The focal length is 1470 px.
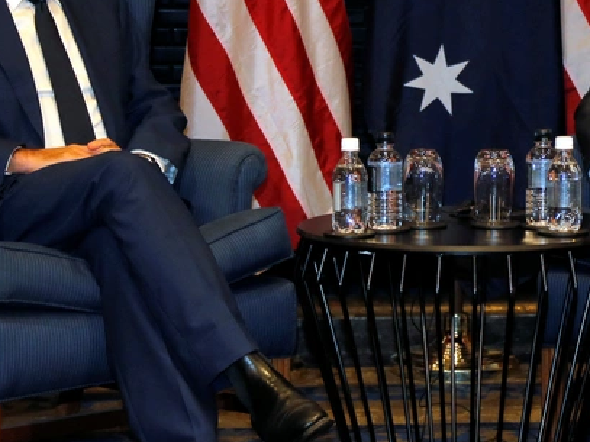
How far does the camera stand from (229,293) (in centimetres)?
254

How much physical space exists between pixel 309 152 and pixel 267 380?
1.44 meters

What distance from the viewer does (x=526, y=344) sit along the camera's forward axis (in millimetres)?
4008

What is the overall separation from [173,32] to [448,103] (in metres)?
1.27

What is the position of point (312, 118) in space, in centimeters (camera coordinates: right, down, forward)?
(5, -27, 385)

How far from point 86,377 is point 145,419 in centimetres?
17

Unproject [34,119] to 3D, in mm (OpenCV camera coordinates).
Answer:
(-511, -200, 2908)

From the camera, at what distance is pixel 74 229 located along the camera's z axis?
265cm

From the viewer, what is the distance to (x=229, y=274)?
276 centimetres

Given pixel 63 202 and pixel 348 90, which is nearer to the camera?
pixel 63 202

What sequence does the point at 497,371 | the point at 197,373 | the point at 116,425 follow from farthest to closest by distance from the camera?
the point at 497,371 > the point at 116,425 > the point at 197,373

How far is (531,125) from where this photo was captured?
3.86 m

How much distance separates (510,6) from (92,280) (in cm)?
166

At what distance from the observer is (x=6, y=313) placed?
2577 mm

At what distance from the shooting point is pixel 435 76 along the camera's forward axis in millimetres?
3868

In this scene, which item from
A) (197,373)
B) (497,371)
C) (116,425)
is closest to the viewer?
(197,373)

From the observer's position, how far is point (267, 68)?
3824 millimetres

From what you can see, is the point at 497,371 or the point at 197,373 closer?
the point at 197,373

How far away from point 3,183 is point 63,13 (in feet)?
1.61

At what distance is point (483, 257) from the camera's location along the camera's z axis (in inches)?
99.6

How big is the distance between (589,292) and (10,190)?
3.63 ft

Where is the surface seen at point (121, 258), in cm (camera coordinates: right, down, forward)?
(-30, 6, 259)

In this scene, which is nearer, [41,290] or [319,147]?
[41,290]
